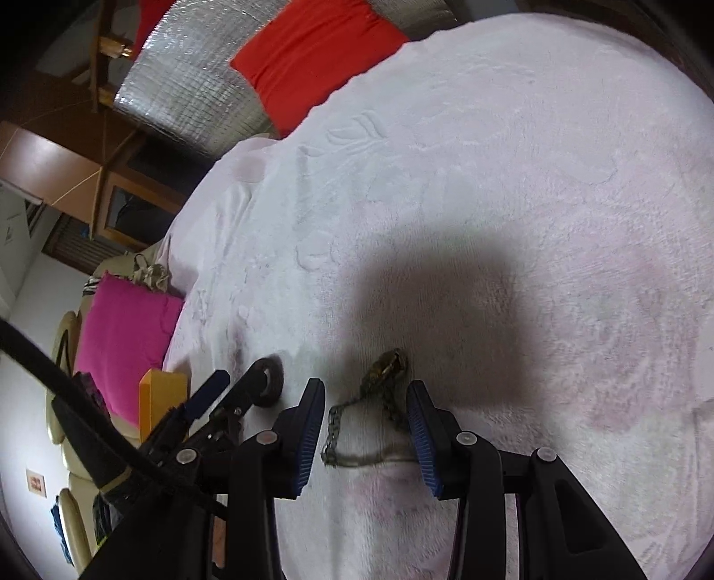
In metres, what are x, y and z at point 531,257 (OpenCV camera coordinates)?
(0.085, -0.029, 0.117)

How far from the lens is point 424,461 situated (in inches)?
3.06

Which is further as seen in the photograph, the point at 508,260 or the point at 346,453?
the point at 346,453

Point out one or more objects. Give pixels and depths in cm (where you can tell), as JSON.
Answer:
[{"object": "metal wristwatch", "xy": [379, 403], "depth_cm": 14.4}, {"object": "band", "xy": [271, 382]}]

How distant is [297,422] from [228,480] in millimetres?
33

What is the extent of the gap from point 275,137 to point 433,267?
2.065 feet

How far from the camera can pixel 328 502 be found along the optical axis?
0.144 m

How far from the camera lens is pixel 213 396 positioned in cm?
21.2

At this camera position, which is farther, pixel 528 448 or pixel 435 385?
pixel 435 385

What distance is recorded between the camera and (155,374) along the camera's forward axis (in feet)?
1.004

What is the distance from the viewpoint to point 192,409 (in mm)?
194

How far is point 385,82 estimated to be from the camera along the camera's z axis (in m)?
0.279

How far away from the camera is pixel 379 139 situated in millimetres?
224

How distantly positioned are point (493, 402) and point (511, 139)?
0.544 feet

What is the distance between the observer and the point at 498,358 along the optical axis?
11.4cm

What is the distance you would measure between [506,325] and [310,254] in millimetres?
165

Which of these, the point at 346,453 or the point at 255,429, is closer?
the point at 346,453

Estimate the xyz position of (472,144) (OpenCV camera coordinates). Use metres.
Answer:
(0.079, -0.121, 0.156)
